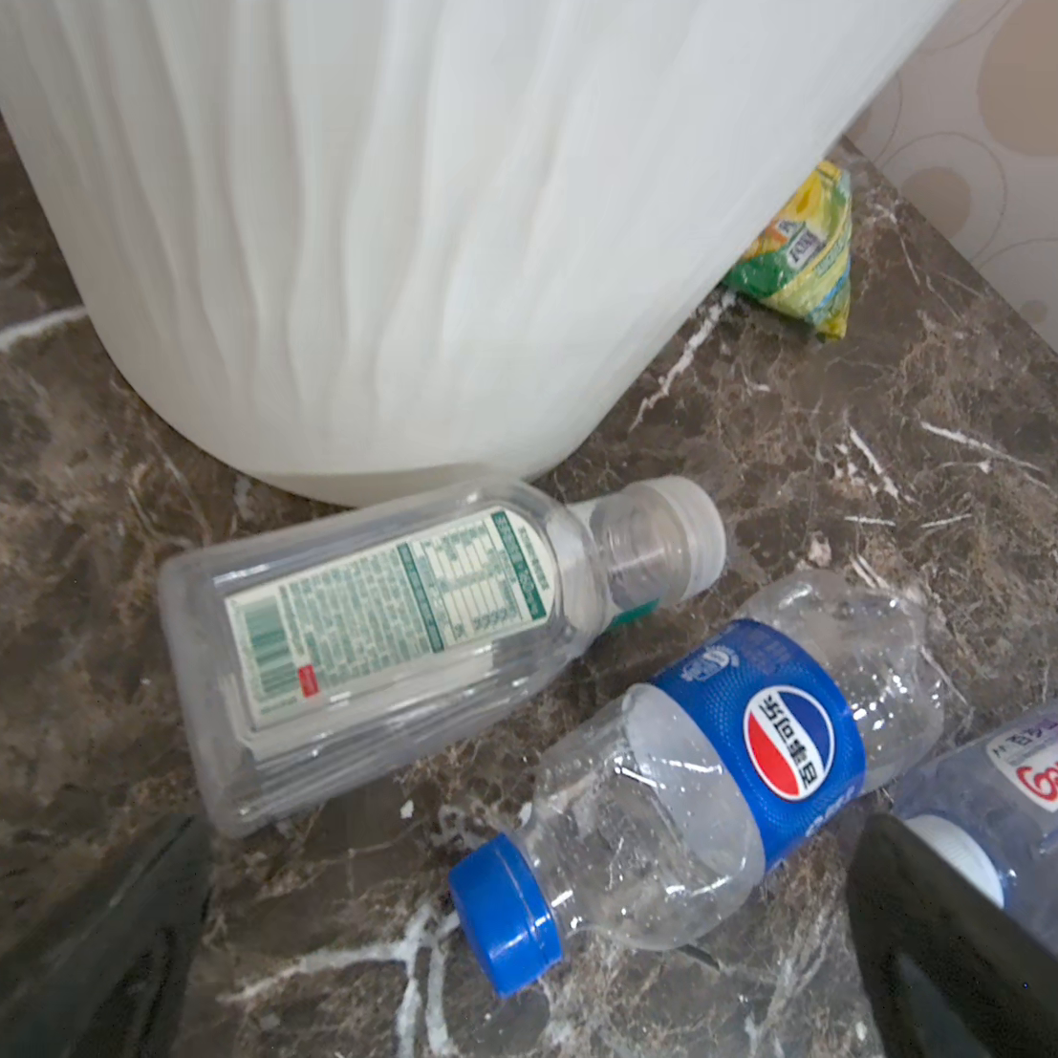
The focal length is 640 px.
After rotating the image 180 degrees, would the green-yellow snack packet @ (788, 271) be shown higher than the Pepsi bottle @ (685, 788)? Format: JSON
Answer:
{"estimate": "no"}
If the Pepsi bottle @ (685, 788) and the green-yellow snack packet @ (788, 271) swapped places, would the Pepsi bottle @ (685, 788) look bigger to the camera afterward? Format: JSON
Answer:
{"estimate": "no"}
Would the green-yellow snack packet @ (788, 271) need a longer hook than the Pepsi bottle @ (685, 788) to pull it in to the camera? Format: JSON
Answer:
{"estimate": "yes"}
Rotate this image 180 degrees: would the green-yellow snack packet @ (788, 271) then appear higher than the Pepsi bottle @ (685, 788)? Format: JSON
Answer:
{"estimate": "no"}
